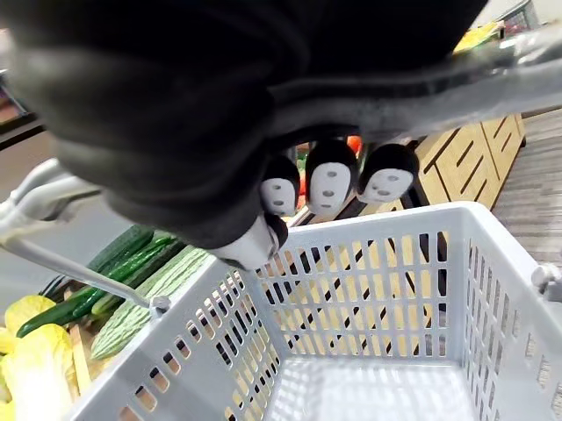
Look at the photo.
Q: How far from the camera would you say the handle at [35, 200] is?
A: 11.8 centimetres
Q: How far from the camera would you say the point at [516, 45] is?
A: 6.0 centimetres
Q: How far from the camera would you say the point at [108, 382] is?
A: 16.5 centimetres
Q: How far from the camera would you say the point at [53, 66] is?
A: 4.2 centimetres
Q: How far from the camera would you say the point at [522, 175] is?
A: 153.0 centimetres
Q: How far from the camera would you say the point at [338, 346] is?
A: 33.1 centimetres
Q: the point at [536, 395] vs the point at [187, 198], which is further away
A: the point at [536, 395]
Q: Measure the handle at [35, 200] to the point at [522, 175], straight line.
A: 211.9 centimetres
